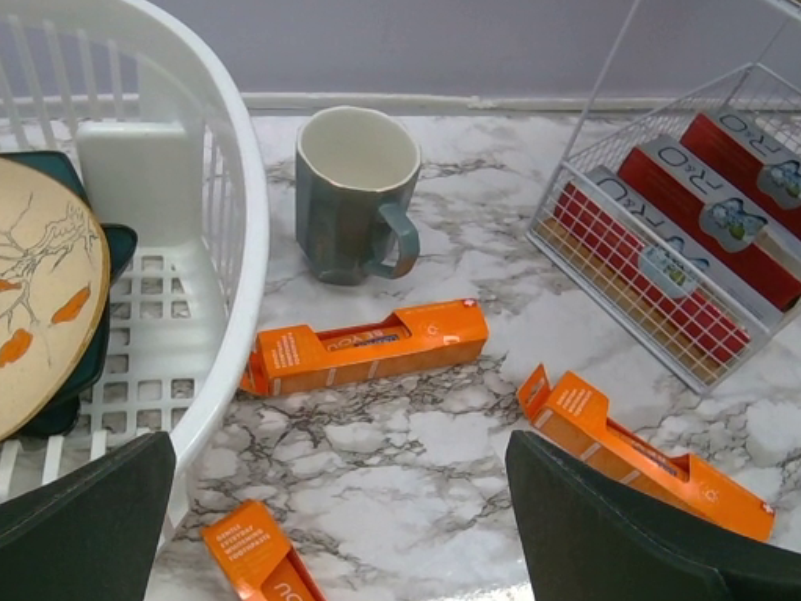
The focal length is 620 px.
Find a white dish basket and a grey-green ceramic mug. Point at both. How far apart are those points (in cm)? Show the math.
White dish basket: pixel (79, 69), depth ≈ 41.5 cm
Grey-green ceramic mug: pixel (358, 156), depth ≈ 43.1 cm
Difference in the image plane ≈ 19.8 cm
Depth difference = 43.1 − 41.5 = 1.6 cm
Straight-line distance = √(difference in the image plane² + depth difference²) = √(19.8² + 1.6²) = 19.9 cm
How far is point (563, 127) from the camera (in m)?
0.634
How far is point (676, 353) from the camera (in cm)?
48.0
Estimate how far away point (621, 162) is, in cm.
56.6
